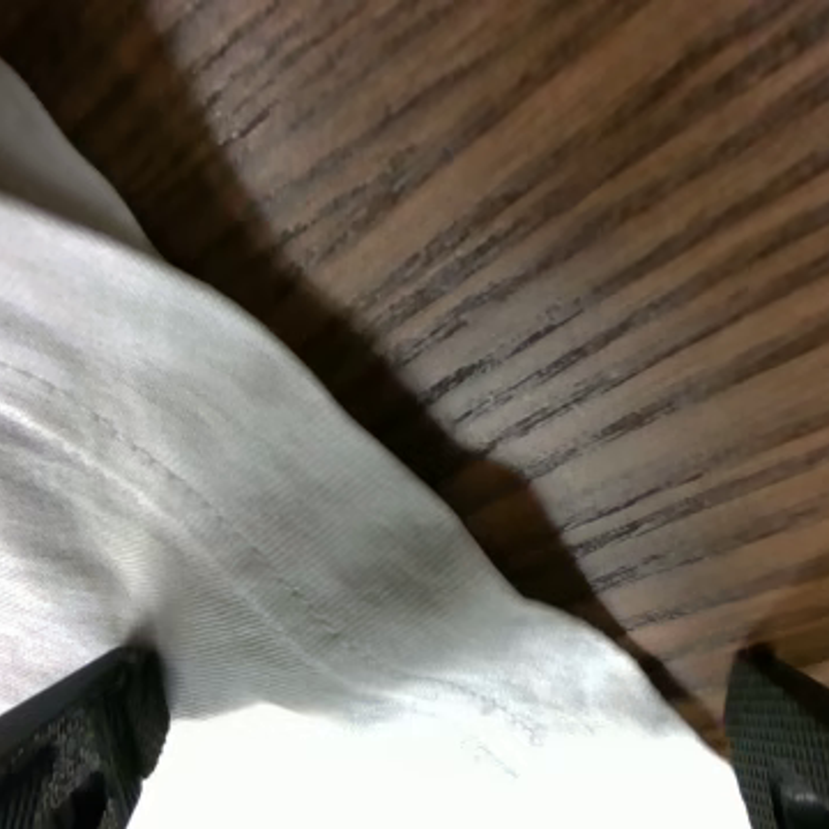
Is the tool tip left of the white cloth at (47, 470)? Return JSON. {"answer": false}
